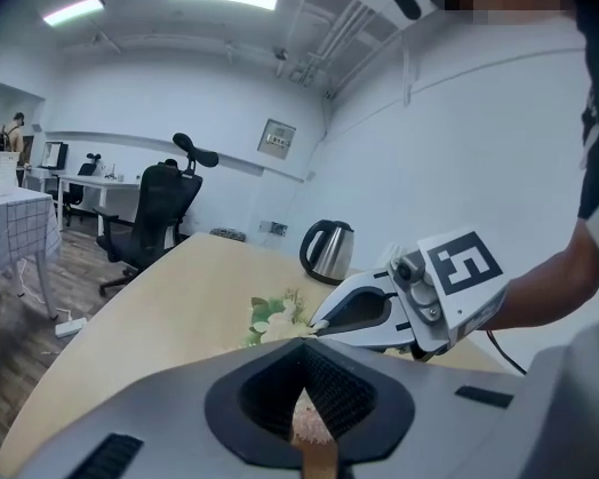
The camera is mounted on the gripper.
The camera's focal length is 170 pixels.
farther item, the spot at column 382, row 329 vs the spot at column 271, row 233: spot at column 271, row 233
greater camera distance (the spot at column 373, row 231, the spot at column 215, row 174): spot at column 215, row 174
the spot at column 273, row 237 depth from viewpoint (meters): 2.8
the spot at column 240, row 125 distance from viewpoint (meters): 2.3
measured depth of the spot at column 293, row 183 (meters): 2.7
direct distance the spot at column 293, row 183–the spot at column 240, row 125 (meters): 1.2
